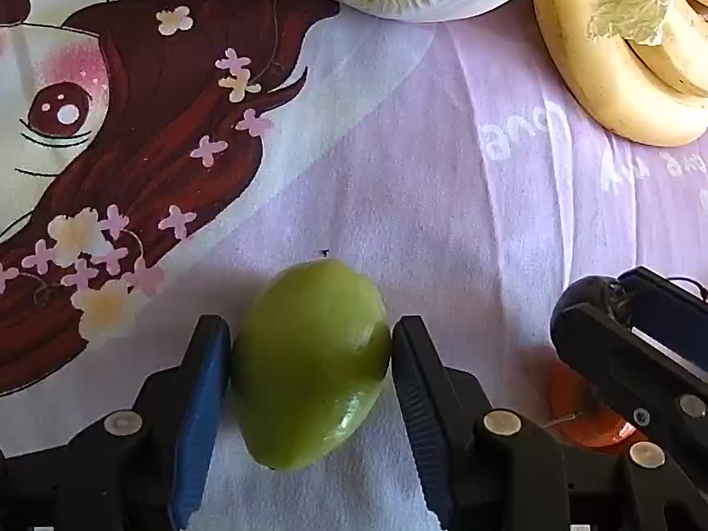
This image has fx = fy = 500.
Operator: How much jaw opening does the green fruit located at (310, 356) require (inches)? Return JSON.
Robot: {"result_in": 1.4}
Operator: Which one is less deep in the scene, the green fruit located at (310, 356) or the pink cartoon-print cloth located at (2, 103)? Return JSON.
Robot: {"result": "green fruit"}
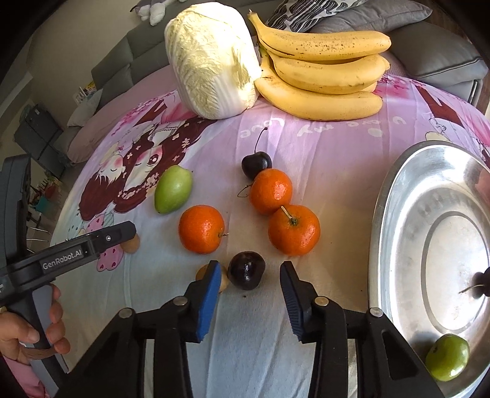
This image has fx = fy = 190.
Operator: How much jaw opening does the dark cherry located at (247, 265) require (inches)? Return JSON.
Robot: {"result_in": 0.9}
Operator: Which one is less deep in the scene, the dark cherry located at (247, 265) or the green round fruit located at (174, 187)? Return JSON.
Robot: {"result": "dark cherry"}
